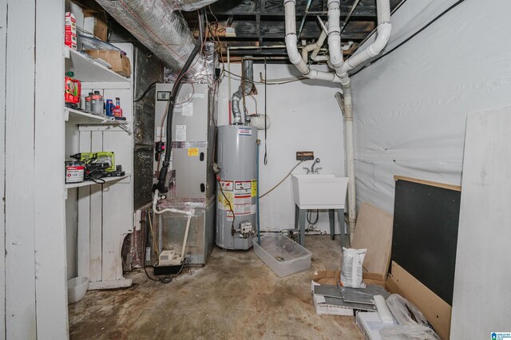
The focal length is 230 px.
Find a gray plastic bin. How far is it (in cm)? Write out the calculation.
Pixel: (283, 255)
Opposite edges: (253, 242), (310, 266)
Apparent size = √((310 - 253)² + (266 - 242)²) = 62 px
True size ≈ 68.5 cm
Distance from the camera = focal length × true size / apparent size = 230 × 68.5 / 62 = 254.1 cm
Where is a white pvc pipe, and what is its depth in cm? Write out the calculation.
Pixel: (350, 156)
Opposite edges: (347, 86), (352, 239)
Apparent size = √((352 - 347)² + (239 - 86)²) = 153 px
True size ≈ 199.0 cm
Distance from the camera = focal length × true size / apparent size = 230 × 199.0 / 153 = 299.2 cm
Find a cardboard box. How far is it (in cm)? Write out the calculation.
Pixel: (112, 60)
Opposite edges: (85, 49), (130, 69)
Apparent size = √((130 - 85)² + (69 - 49)²) = 49 px
True size ≈ 42.4 cm
Distance from the camera = focal length × true size / apparent size = 230 × 42.4 / 49 = 199.0 cm
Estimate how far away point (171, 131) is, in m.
2.431
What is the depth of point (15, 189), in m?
1.485
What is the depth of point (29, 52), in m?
1.494
